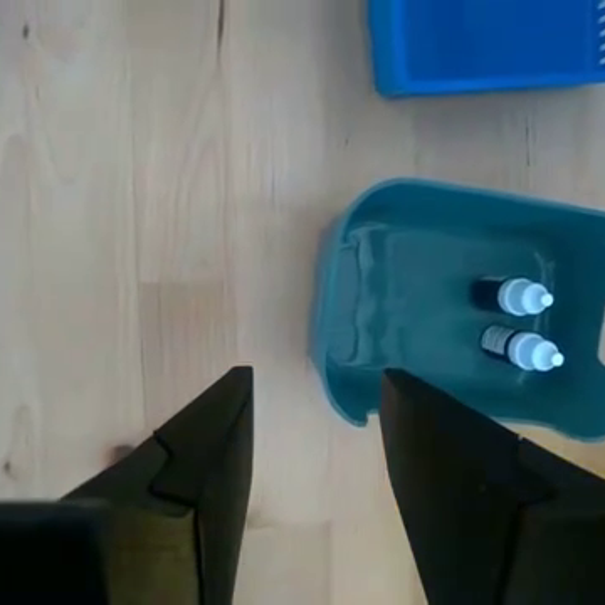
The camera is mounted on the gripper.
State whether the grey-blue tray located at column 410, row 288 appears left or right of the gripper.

right

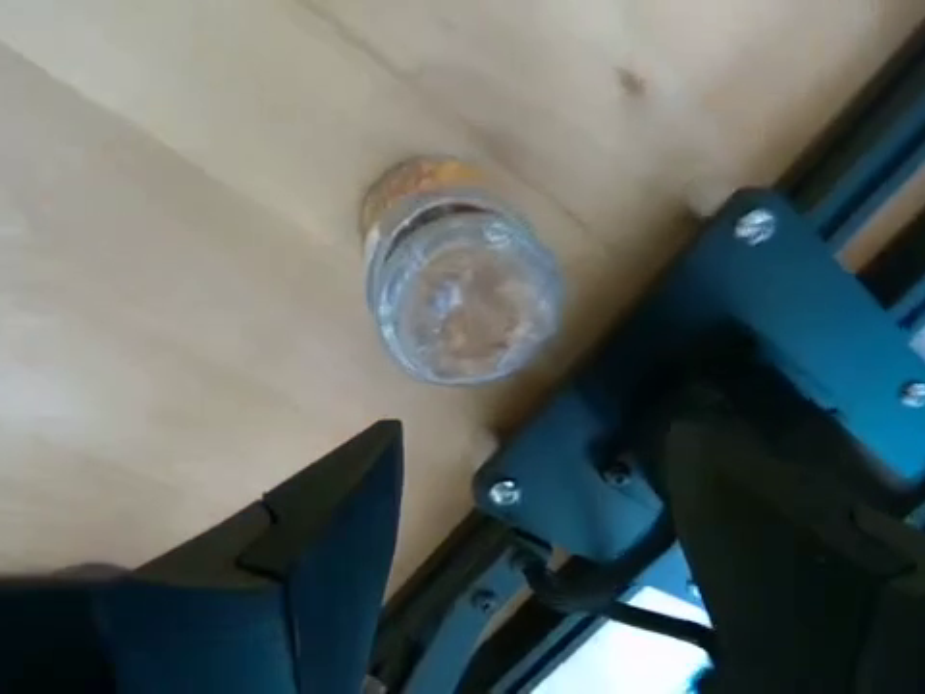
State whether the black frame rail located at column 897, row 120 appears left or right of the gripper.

right

